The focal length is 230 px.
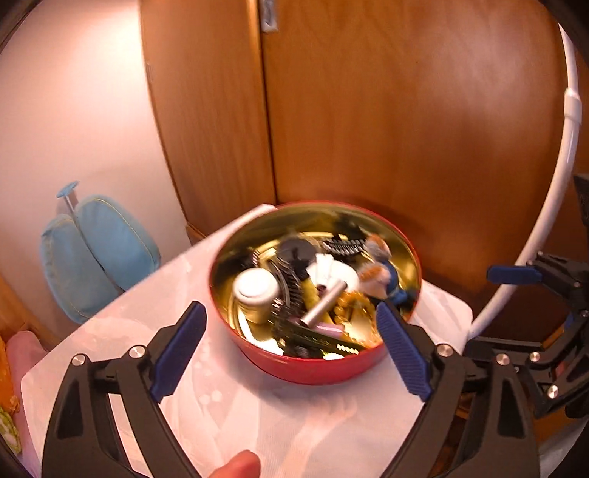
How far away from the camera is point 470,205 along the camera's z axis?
0.26 m

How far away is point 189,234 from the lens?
1.17 metres

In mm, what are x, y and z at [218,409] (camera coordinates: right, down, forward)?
(-87, 198, 205)

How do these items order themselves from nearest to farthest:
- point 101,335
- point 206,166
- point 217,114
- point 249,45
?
point 101,335 → point 249,45 → point 217,114 → point 206,166

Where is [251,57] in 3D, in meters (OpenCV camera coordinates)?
(-0.080, -0.345, 0.337)

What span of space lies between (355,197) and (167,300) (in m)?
0.37

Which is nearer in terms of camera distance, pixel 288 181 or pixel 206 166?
pixel 288 181

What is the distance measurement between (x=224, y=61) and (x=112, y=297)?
80.0 cm

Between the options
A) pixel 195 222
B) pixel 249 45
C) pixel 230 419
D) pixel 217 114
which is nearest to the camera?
pixel 230 419

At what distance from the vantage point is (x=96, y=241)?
21.32 inches

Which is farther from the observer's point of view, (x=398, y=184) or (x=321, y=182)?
(x=321, y=182)

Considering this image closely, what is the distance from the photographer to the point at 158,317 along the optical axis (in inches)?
12.04

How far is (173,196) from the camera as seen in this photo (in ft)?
3.44

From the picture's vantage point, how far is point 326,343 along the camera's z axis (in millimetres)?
238

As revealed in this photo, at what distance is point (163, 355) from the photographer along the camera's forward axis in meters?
0.07

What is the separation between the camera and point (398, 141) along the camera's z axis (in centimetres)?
29.3

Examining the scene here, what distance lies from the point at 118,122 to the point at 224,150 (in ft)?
2.05

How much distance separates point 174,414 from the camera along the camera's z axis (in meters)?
0.19

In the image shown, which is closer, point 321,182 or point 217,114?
point 321,182

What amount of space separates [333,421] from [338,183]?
376 millimetres

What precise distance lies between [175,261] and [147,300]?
97 millimetres

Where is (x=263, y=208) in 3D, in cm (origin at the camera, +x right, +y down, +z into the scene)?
(-7.0, -6.9, 51.9)

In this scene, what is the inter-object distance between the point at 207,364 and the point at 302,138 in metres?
0.41
